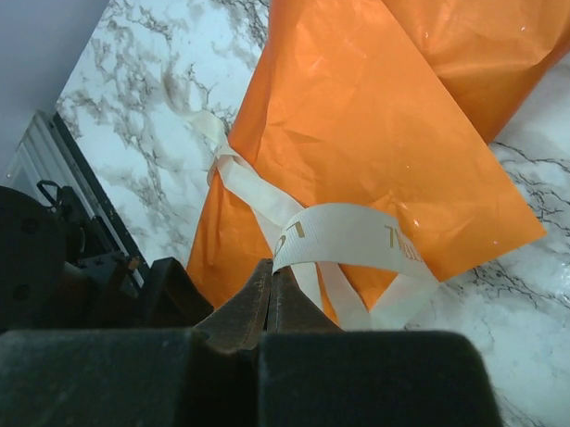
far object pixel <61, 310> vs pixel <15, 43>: pixel <15, 43>
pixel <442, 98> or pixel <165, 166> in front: pixel <442, 98>
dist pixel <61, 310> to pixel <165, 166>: 27 centimeters
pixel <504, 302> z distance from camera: 26 centimeters
